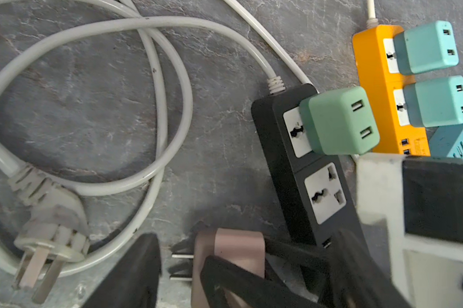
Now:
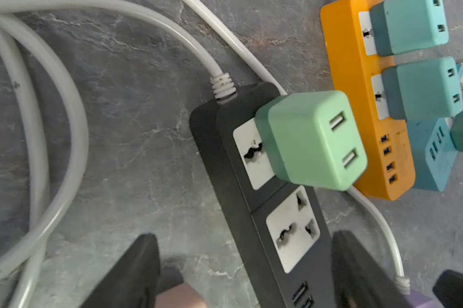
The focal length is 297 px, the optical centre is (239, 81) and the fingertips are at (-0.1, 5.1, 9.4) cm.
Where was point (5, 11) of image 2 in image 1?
[153, 26]
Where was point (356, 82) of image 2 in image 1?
[380, 93]
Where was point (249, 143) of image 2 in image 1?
[294, 124]
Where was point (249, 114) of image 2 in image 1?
[295, 104]
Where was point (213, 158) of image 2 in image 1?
[267, 134]
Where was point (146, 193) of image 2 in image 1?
[221, 153]
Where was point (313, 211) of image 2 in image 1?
[341, 184]
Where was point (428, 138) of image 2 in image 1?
[448, 149]
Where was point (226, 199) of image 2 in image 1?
[275, 166]
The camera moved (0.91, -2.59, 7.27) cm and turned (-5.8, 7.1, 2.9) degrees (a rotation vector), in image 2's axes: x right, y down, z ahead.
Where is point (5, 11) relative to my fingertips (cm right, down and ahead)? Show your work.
In image 1: (153, 26)
Lens distortion: small
Corrected for the turn = (153, 26) rotated by (5.8, -7.1, -2.9) degrees = (105, -3)
Disparity in x = 105 − 5 = 100 px
Pixels from centre = 105 − 239 = -134 px
Depth = (focal length × move right − pixels from centre × move ahead) ÷ disparity = (297 × 0.91 − (-134) × 7.27) ÷ 100 = (270.27 − (-974.18)) ÷ 100 = 1244.45 ÷ 100 = 12.4 cm
Right of the camera ≈ -9.8 cm
Down from the camera ≈ -2.7 cm
From the fingertips = (right, down, depth) − fingertips = (-9.8, -2.7, 12.4) − (-0.1, 5.1, 9.4) = (-9.7, -7.8, 3.0) cm
Between the fingers? no
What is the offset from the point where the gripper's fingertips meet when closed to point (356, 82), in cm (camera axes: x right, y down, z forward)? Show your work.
In image 1: (380, 93)
Lens distortion: small
Corrected for the turn = (380, 93) rotated by (5.8, -7.1, -2.9) degrees = (337, 57)
Disparity in y = 57 − 82 = -25 px
Pixels from centre = 57 − 81 = -24 px
Depth = (focal length × move down − pixels from centre × move ahead) ÷ disparity = (297 × (-2.59) − (-24) × 7.27) ÷ (-25) = (-769.23 − (-174.48)) ÷ (-25) = -594.75 ÷ (-25) = 23.8 cm
Right of the camera = (x − centre x) × depth ÷ focal length = (356 − 239) × 23.8 ÷ 297 = 9.4 cm
Down from the camera = (y − centre y) × depth ÷ focal length = (82 − 81) × 23.8 ÷ 297 = 0.1 cm
From the fingertips = (right, down, depth) − fingertips = (9.4, 0.1, 23.8) − (-0.1, 5.1, 9.4) = (9.5, -5.0, 14.4) cm
Between the fingers? no
